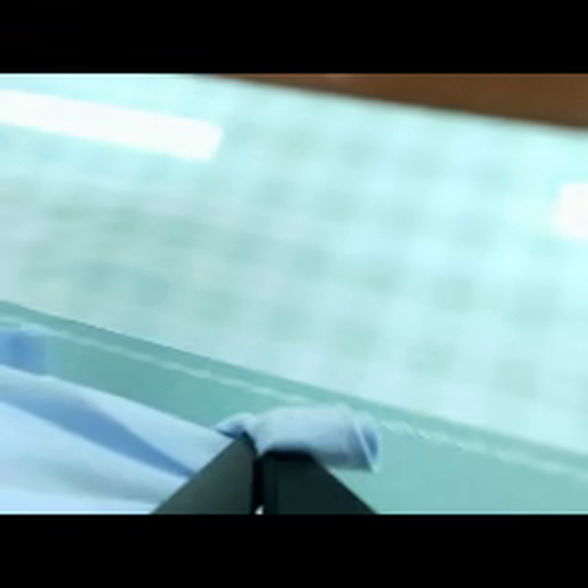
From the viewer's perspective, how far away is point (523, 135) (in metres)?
0.702

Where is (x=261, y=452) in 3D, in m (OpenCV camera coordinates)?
(0.002, 0.037, 0.174)

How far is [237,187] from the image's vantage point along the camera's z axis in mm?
741

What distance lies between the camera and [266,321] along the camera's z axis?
668 mm

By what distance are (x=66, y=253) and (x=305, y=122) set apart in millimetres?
343

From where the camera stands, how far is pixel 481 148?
0.707 m

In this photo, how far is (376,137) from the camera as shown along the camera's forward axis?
28.98 inches

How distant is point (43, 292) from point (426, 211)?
46.5 centimetres

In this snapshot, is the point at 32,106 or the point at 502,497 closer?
the point at 502,497

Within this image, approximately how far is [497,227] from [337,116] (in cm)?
24.4

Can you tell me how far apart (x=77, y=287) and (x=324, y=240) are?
0.302m

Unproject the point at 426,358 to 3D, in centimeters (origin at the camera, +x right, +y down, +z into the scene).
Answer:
(17.4, 3.2, 61.3)

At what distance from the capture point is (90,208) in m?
0.770

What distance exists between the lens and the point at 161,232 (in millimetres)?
736

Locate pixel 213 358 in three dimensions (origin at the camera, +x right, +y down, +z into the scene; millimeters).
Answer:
(-46, 35, 663)

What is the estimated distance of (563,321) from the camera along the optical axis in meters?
0.610

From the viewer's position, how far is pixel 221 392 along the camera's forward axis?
2.116 ft

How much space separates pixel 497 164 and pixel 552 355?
0.777 feet

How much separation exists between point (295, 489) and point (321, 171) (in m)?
0.631
